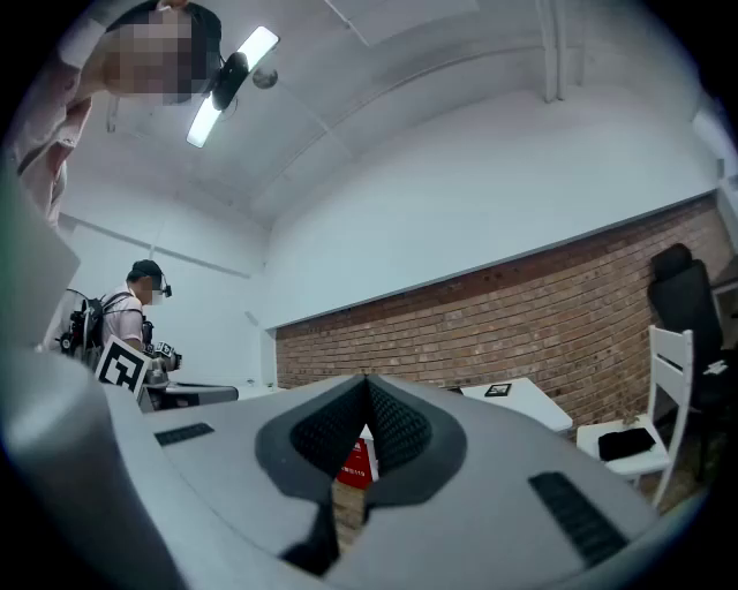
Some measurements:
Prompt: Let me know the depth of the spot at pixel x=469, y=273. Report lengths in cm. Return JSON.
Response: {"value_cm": 102.0}

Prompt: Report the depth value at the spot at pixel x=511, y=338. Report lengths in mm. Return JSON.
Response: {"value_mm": 815}

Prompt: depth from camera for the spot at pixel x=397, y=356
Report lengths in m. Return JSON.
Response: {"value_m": 1.158}

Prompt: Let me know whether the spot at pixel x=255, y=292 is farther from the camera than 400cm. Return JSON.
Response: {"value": false}

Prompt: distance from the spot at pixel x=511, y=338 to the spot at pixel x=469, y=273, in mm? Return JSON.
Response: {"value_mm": 464}

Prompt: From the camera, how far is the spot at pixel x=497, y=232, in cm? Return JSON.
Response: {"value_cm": 84.7}

